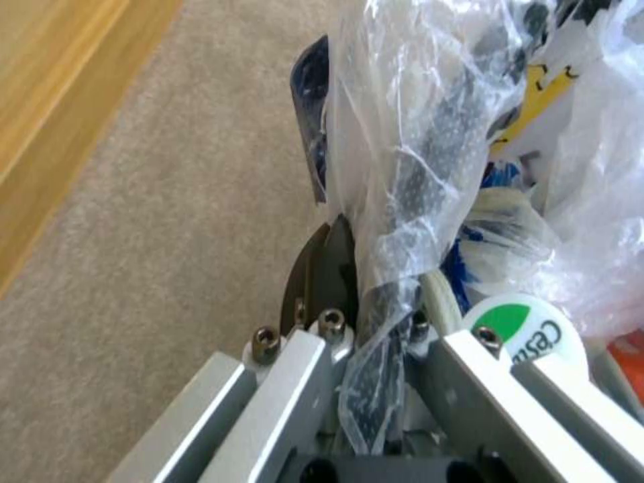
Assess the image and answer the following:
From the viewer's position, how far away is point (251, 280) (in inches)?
17.52

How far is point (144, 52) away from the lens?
0.469 m

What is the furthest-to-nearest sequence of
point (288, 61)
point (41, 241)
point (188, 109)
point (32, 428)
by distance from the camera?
point (288, 61) > point (188, 109) > point (41, 241) > point (32, 428)

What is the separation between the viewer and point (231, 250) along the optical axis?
448 millimetres

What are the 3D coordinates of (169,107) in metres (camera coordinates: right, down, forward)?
(-0.225, -0.152, 0.484)

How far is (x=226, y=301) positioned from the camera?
42.8cm

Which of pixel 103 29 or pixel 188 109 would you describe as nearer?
pixel 103 29

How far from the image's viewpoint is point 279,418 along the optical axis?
2.82 inches

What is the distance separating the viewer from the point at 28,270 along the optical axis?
1.217ft

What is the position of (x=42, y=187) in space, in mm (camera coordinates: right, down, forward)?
(-312, -48, 362)

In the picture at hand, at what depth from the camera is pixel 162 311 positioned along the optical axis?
40.1cm

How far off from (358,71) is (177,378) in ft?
1.202

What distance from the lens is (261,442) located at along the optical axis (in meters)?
0.067

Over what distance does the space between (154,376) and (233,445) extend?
36.9cm

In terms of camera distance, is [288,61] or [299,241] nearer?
[299,241]

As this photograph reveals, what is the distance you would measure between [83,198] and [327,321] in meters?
0.433

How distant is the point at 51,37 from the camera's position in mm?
363

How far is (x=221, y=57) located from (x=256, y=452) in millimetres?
564

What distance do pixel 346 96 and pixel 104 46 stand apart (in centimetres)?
40.5

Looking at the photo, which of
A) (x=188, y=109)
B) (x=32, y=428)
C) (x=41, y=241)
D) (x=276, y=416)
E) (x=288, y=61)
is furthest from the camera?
(x=288, y=61)

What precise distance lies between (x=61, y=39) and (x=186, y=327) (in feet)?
0.931

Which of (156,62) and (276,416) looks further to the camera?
(156,62)

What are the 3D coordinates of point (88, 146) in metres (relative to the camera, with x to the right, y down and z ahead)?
(-0.300, -0.095, 0.419)
